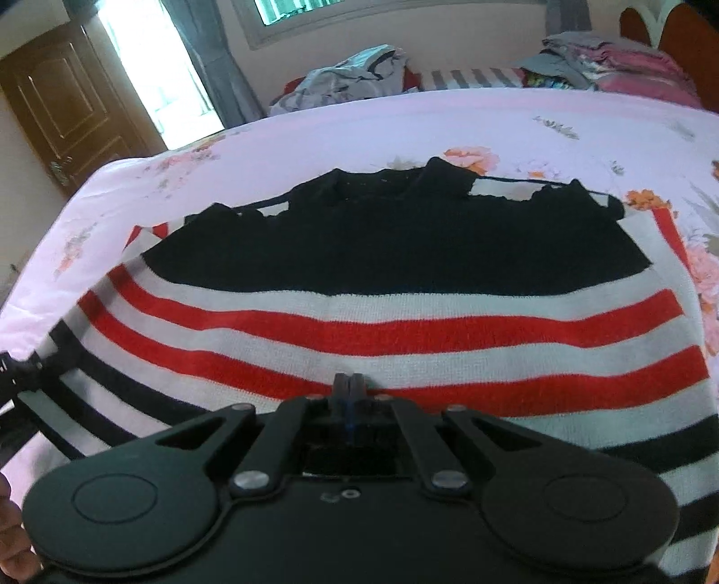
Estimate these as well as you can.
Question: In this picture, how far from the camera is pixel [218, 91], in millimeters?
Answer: 1474 millimeters

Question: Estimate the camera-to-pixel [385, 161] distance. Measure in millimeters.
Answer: 303 millimeters

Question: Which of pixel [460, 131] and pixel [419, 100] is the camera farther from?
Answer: pixel [419, 100]

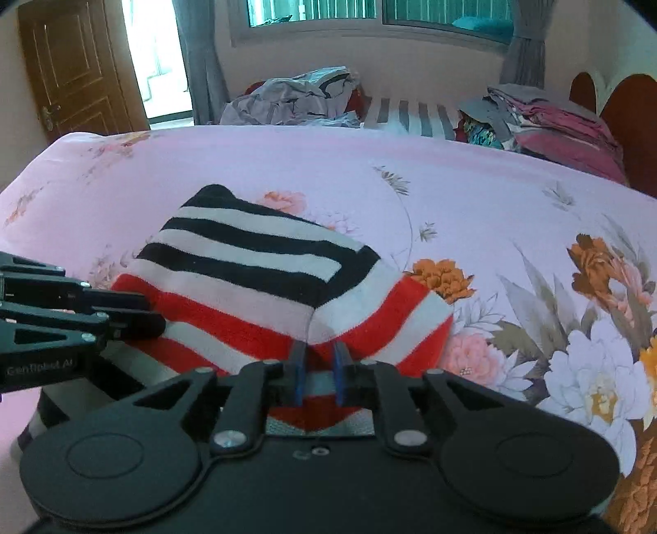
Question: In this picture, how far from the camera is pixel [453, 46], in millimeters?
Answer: 1180 millimeters

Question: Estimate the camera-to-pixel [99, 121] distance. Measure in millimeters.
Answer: 1616 millimeters

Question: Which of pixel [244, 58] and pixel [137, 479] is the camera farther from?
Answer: pixel [244, 58]

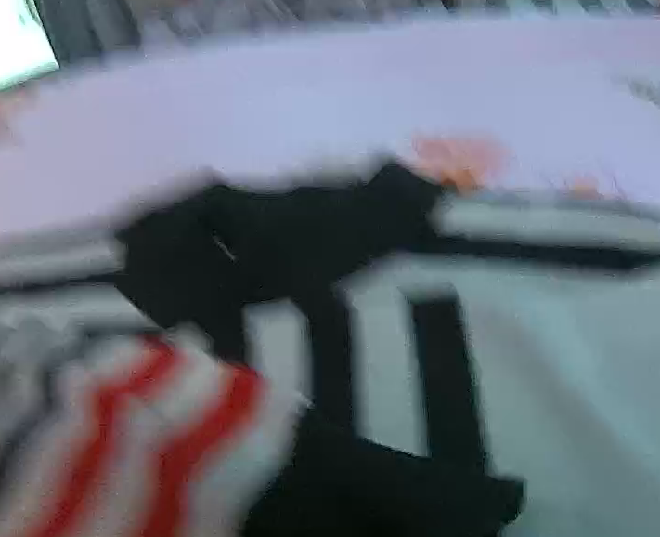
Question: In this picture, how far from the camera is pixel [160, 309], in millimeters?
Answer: 296 millimeters

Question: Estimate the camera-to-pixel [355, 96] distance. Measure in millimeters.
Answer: 421 millimeters

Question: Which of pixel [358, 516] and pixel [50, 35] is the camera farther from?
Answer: pixel [50, 35]

